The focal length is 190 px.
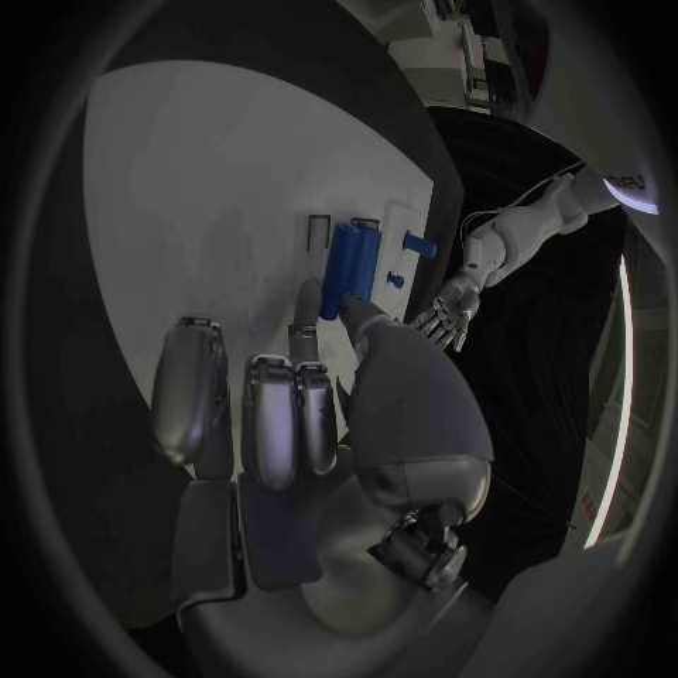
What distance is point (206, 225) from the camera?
0.078 m

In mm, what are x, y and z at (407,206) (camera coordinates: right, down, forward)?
(96, -137, 214)

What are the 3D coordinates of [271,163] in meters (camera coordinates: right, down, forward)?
(-0.036, -0.081, 0.089)

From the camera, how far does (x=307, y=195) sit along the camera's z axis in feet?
0.379

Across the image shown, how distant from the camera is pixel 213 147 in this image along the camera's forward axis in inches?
2.52

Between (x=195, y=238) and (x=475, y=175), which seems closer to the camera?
(x=195, y=238)

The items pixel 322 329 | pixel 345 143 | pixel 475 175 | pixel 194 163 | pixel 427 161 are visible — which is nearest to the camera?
pixel 194 163

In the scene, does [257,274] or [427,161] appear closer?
[257,274]

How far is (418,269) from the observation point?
1.124 ft

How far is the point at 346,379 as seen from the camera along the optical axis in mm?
265

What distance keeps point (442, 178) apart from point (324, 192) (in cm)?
33.4

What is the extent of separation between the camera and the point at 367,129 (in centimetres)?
12.6

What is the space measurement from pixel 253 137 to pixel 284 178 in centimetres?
2.8

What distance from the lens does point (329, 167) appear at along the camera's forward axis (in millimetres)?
118

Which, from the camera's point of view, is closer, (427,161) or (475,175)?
(427,161)

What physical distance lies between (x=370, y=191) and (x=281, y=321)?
12.7 cm

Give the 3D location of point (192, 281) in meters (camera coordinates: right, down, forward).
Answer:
(-0.074, -0.024, 0.082)

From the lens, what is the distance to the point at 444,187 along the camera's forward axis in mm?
316

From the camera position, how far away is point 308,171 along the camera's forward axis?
108 mm

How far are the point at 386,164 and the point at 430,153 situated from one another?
0.485 ft

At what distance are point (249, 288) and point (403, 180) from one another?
0.668 feet

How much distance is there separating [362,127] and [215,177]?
124 mm

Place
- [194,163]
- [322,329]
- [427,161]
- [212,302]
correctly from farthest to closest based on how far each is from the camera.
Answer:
[427,161], [322,329], [212,302], [194,163]
